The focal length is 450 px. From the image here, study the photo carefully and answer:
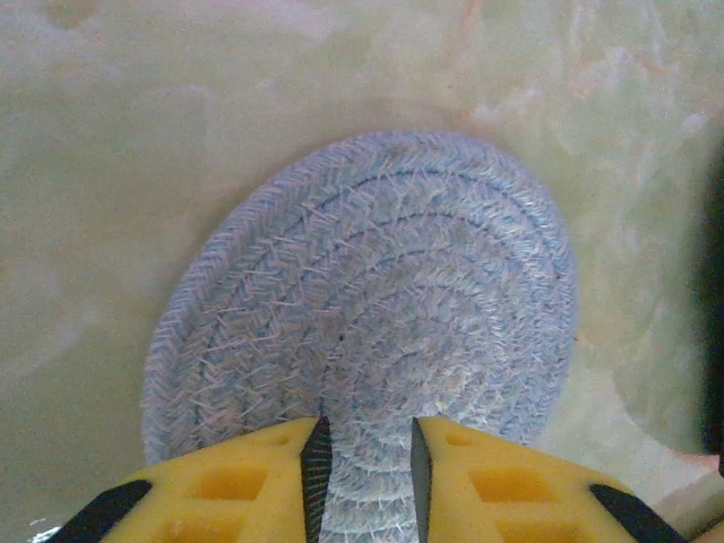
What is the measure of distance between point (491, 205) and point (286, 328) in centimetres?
5.2

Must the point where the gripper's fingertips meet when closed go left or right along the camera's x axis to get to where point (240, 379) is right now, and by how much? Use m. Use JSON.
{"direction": "left", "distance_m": 0.023}

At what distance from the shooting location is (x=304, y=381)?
0.288ft

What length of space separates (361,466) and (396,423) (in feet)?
0.040

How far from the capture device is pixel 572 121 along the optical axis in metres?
0.114

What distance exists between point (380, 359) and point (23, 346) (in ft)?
0.207

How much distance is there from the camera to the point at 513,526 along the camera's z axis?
5.7 cm

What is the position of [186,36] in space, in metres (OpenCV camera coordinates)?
(-0.028, -0.037, 0.069)

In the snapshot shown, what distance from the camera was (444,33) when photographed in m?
0.091

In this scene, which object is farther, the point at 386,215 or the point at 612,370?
the point at 612,370

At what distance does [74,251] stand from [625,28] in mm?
137

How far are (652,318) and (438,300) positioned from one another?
101 millimetres

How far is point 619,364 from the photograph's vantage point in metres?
0.150

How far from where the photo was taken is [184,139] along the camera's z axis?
0.238ft

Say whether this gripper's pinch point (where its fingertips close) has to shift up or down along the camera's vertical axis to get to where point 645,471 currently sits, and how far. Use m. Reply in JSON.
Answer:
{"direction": "down", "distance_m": 0.053}

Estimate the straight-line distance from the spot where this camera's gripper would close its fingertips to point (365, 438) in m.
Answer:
0.008

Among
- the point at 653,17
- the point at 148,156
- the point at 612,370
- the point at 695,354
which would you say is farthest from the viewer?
the point at 695,354

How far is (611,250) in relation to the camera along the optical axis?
0.134 meters

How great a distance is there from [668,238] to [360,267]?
0.118 meters

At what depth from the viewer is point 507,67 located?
0.100m

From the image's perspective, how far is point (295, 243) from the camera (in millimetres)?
80

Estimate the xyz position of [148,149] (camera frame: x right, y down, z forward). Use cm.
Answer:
(-3.4, -1.9, 7.1)

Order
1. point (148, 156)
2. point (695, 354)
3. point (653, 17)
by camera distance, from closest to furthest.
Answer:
point (148, 156), point (653, 17), point (695, 354)

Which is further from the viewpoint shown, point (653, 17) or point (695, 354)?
point (695, 354)

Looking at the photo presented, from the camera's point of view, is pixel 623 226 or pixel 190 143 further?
pixel 623 226

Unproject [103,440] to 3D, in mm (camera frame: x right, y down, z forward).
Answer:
(-46, 30, 78)

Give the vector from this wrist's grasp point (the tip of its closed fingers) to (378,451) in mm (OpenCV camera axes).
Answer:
(3, 11, 6)
